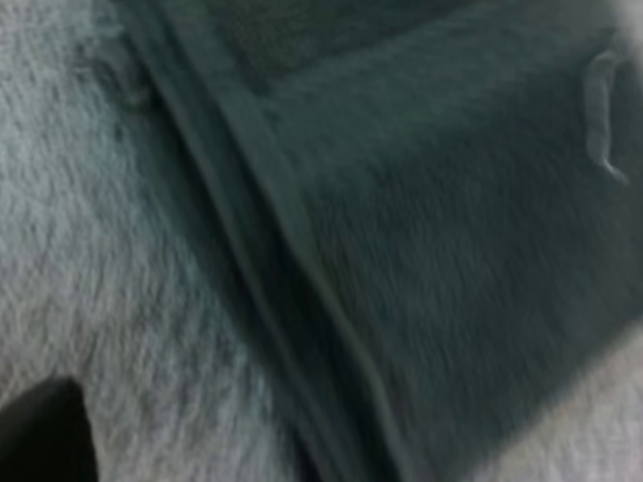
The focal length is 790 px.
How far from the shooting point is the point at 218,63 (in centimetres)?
18.7

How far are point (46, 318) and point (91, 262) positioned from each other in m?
0.01

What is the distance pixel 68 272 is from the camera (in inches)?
6.58

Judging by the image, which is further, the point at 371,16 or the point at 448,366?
the point at 448,366

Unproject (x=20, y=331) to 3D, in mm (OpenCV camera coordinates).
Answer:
(-60, 18, 160)

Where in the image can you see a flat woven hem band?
[252, 151]

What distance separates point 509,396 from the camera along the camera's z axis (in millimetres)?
224

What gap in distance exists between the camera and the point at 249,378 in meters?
0.18

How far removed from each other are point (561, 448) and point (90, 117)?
6.44 inches

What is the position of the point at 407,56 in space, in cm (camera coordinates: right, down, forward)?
(1.6, -3.4, 14.7)

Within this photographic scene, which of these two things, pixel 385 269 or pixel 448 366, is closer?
pixel 385 269

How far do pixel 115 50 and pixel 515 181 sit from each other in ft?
0.31

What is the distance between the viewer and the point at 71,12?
177mm

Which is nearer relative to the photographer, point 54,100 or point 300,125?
point 300,125

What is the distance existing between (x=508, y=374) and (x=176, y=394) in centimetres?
9.7

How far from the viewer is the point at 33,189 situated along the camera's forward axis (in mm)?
166

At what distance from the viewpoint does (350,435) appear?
0.624ft

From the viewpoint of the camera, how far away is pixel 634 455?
25.6 centimetres
